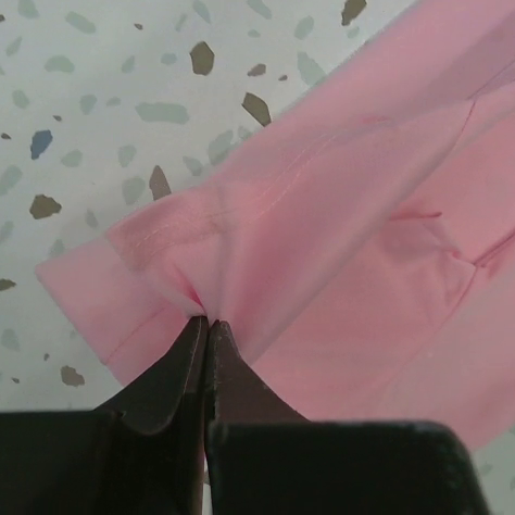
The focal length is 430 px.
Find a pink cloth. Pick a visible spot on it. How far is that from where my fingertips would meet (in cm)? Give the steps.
Where the fingertips would meet: at (209, 327), depth ≈ 14.8 cm
Pink cloth: at (379, 243), depth ≈ 25.2 cm
Forward = object depth - fingertip depth = 25.2 - 14.8 = 10.4 cm
Right of the fingertips ≈ 9.6 cm
Down from the fingertips ≈ -3.3 cm
Total distance = √(forward² + right² + down²) = √(10.4² + 9.6² + (-3.3)²) = 14.5 cm
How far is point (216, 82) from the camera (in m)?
0.25
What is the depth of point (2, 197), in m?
0.26
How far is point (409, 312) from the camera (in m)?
0.26
